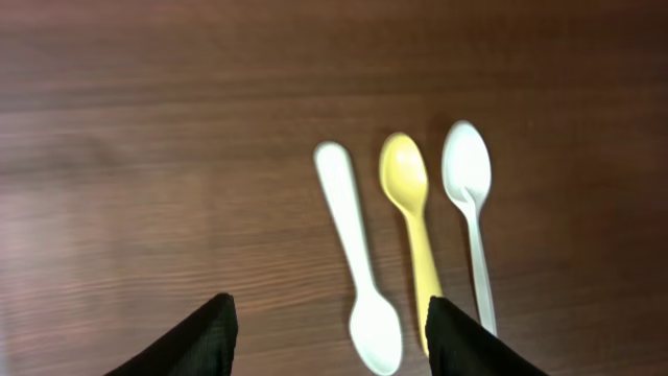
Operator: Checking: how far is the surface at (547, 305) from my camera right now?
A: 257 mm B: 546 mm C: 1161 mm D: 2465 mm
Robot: A
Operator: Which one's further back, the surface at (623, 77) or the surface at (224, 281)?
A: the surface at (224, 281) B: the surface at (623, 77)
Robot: B
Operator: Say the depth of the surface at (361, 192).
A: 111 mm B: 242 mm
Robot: B
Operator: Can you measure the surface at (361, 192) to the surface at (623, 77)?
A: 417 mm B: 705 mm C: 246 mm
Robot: C
